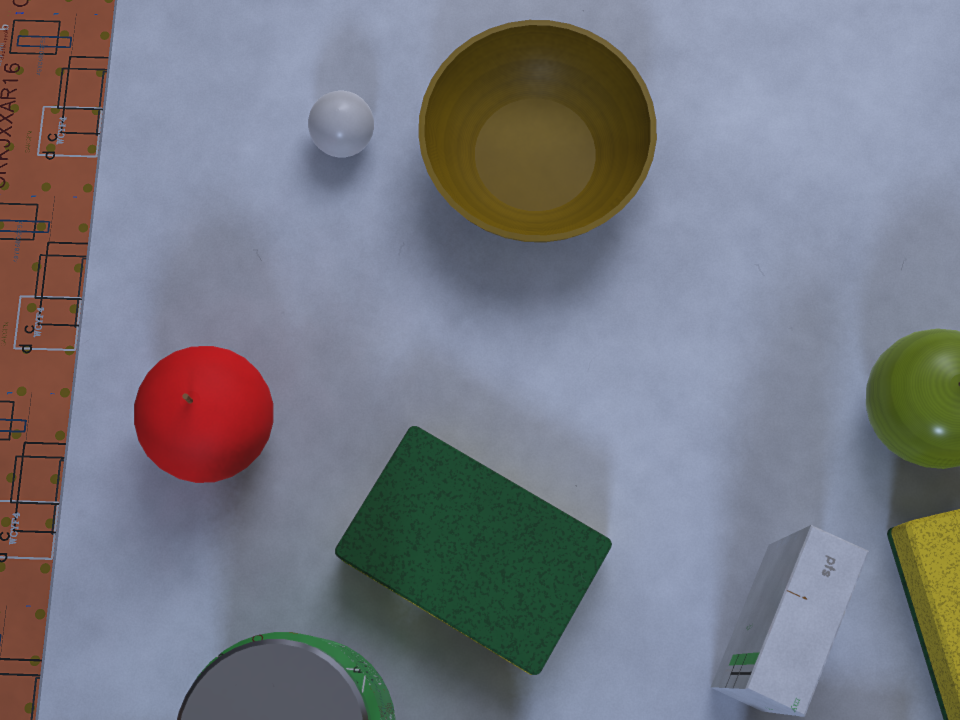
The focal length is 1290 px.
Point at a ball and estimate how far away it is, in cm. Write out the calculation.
Location: (341, 123)
Edge pixels: (308, 124), (373, 124)
Size in pixels = 373 − 308 = 65 px
True size ≈ 3.3 cm
Depth = focal length × true size ÷ size in pixels = 1290 × 3.3 ÷ 65 = 65.5 cm
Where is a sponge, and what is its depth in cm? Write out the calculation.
Location: (474, 549)
Edge pixels: (372, 488), (575, 610)
Size in pixels = √((575 − 372)² + (610 − 488)²) = 237 px
True size ≈ 10.9 cm
Depth = focal length × true size ÷ size in pixels = 1290 × 10.9 ÷ 237 = 59.3 cm
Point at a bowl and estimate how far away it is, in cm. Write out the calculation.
Location: (537, 130)
Edge pixels: (418, 131), (656, 131)
Size in pixels = 656 − 418 = 238 px
True size ≈ 11.8 cm
Depth = focal length × true size ÷ size in pixels = 1290 × 11.8 ÷ 238 = 64.0 cm
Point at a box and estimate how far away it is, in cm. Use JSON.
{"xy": [790, 621], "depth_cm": 53.3}
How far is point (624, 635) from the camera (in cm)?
61.6
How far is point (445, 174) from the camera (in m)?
0.651
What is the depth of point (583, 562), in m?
0.596
